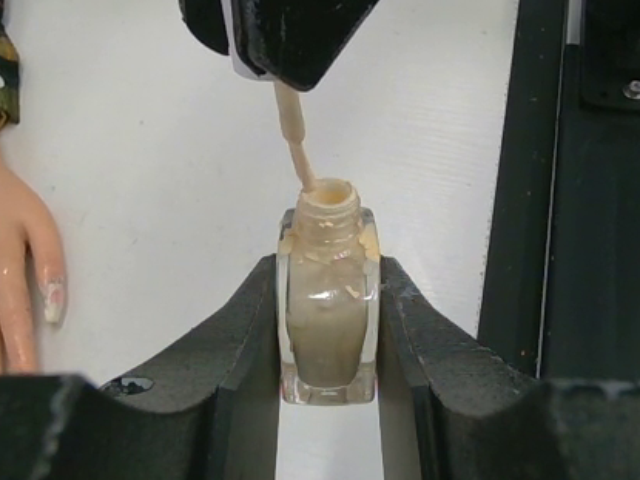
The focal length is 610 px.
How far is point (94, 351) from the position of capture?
36.9 centimetres

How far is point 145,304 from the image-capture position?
380mm

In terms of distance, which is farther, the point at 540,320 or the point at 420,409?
the point at 540,320

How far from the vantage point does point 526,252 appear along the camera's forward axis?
1.225 ft

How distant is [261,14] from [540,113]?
1.246ft

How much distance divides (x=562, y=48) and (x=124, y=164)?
33.4 centimetres

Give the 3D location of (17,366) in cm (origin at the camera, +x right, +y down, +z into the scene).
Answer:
(-17.1, 7.1, 35.0)

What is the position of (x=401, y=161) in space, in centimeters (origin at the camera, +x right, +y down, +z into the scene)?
(5.6, -5.4, 41.0)

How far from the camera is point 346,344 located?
119 mm

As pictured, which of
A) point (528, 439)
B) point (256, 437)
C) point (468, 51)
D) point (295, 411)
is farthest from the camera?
point (468, 51)

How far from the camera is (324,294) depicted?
116mm

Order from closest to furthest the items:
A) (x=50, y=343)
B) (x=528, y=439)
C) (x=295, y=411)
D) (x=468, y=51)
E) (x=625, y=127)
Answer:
(x=528, y=439)
(x=295, y=411)
(x=50, y=343)
(x=625, y=127)
(x=468, y=51)

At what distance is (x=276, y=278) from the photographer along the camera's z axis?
129 mm

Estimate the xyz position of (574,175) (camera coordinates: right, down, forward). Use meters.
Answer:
(0.166, -0.042, 0.387)

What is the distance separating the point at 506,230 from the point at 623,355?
0.098 metres

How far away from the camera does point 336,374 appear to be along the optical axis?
0.124m

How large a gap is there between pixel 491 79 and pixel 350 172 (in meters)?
0.129

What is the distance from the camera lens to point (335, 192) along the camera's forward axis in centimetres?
11.8

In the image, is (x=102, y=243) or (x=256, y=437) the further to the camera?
(x=102, y=243)

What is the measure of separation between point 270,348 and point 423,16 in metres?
0.419

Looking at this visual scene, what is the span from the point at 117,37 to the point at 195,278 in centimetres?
23.0

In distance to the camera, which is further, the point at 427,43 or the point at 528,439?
the point at 427,43

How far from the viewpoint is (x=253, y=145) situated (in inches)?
16.76
